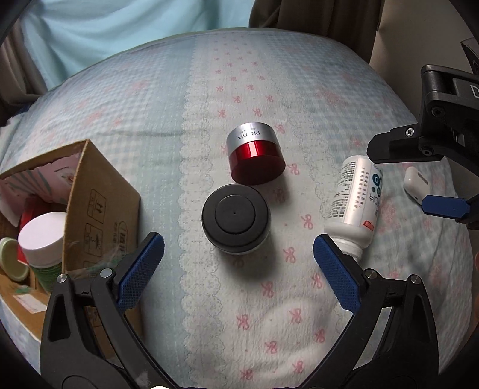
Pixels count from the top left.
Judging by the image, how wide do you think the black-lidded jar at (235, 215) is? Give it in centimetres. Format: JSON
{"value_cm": 5.2}
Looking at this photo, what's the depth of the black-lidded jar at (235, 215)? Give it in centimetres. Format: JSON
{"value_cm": 12.8}
